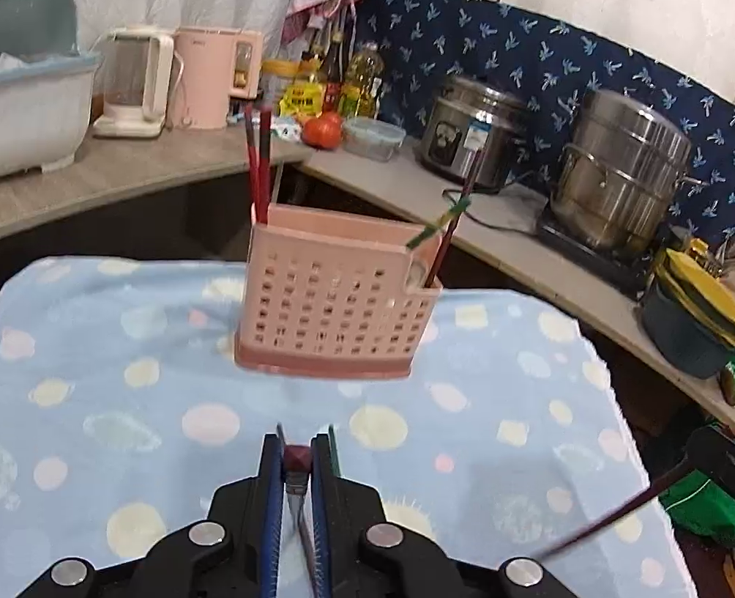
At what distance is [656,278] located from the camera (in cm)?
72.0

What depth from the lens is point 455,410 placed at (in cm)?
44.9

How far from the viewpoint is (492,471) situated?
0.395 metres

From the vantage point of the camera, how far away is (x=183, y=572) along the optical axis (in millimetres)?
60

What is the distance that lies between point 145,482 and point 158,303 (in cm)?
20.7

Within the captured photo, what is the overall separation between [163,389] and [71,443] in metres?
0.099

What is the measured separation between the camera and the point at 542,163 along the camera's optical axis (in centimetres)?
124.9

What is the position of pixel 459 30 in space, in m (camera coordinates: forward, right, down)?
(1.177, 0.306, -0.810)

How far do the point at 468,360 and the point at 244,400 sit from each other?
267 mm

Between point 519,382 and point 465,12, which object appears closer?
point 519,382

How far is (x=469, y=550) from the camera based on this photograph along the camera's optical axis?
322 millimetres

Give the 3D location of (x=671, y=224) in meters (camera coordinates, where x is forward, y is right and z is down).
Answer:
(0.977, 0.808, -0.204)

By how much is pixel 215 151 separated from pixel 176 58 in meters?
0.222

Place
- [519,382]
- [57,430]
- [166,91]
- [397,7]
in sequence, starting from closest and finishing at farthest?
[57,430]
[519,382]
[166,91]
[397,7]

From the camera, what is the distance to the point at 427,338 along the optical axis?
53.8cm

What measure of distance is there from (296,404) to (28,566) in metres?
0.272

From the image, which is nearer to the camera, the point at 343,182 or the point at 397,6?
the point at 343,182

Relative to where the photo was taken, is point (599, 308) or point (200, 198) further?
point (200, 198)

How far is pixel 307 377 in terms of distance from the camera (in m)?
0.433

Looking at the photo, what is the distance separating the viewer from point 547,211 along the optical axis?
38.35 inches

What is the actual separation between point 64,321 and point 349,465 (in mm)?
323

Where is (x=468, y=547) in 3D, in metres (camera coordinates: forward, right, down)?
(0.324, 0.090, 0.200)

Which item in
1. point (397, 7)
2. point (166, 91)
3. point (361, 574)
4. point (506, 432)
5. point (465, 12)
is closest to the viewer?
point (361, 574)
